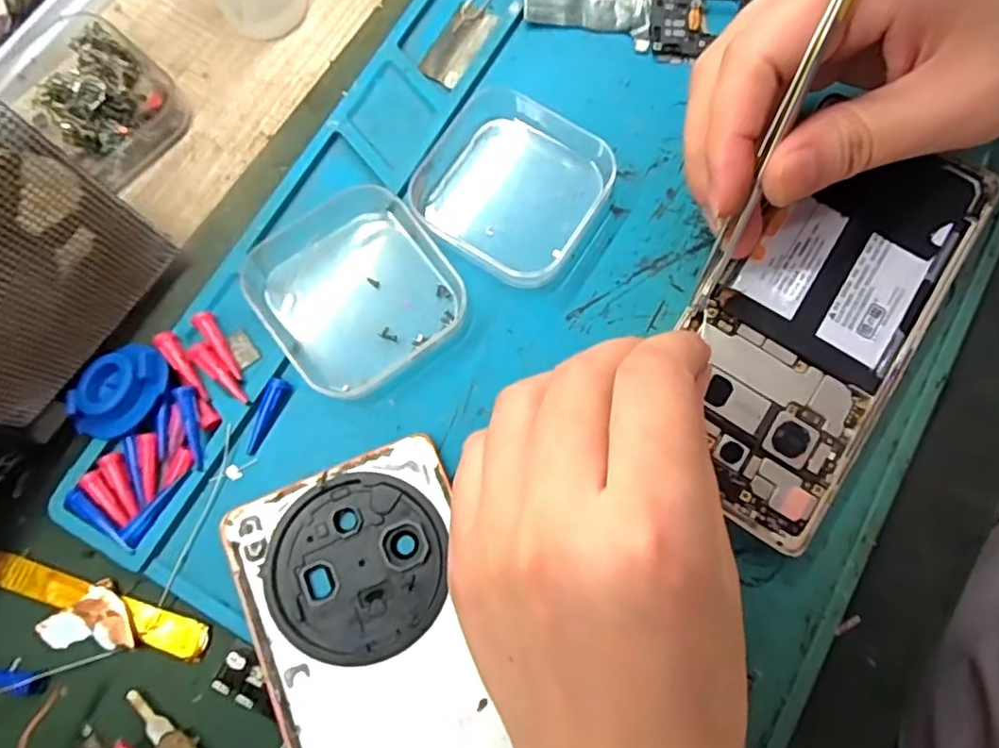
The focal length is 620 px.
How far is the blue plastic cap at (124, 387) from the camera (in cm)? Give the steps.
Opposite edges: (76, 432), (157, 351)
Physical size: about 3.9 cm
Apparent size = sqrt((157 - 76)^2 + (432 - 351)^2) = 115 px
Distance from the camera = focal length * physical size / apparent size = 620 * 3.9 / 115 = 21.0 cm
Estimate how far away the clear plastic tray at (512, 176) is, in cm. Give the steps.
Opposite edges: (440, 137), (587, 233)
Physical size: about 6.6 cm
Apparent size = sqrt((587 - 440)^2 + (233 - 137)^2) = 176 px
Distance from the camera = focal length * physical size / apparent size = 620 * 6.6 / 176 = 23.2 cm
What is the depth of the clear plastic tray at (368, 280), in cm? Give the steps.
Opposite edges: (279, 348), (430, 237)
Physical size: about 6.7 cm
Apparent size = sqrt((430 - 279)^2 + (348 - 237)^2) = 187 px
Distance from the camera = focal length * physical size / apparent size = 620 * 6.7 / 187 = 22.2 cm
